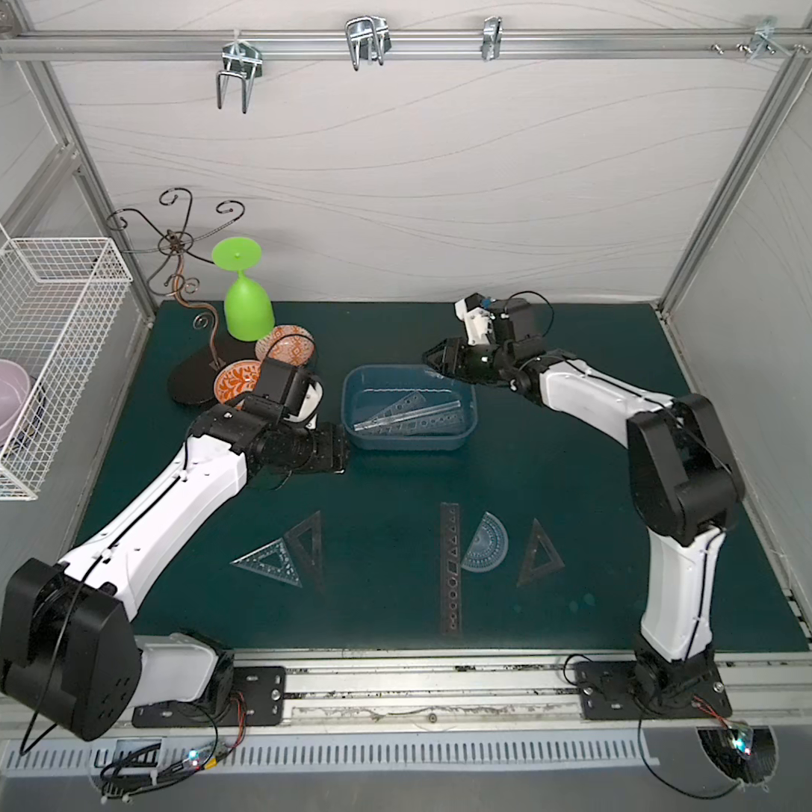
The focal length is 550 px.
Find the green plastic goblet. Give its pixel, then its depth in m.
(248, 317), 0.921 m
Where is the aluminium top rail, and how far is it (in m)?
(10, 46), 0.786 m
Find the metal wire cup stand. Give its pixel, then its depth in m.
(193, 379), 1.074 m
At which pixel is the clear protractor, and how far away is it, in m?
(490, 541), 0.890 m
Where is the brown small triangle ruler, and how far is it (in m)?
(543, 559), 0.878 m
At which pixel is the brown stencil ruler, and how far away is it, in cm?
(450, 512), 92.5 cm
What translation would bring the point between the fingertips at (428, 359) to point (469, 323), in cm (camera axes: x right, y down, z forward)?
6.4, -6.1, -6.1
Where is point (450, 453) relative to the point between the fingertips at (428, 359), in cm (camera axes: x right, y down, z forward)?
4.2, 17.3, 3.1
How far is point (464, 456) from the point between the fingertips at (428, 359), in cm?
19.2
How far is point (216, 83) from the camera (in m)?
0.715
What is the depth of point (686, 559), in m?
0.573
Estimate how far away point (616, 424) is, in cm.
60.9
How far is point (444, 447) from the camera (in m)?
1.006
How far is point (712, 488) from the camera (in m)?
0.549
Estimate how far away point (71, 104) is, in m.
0.909
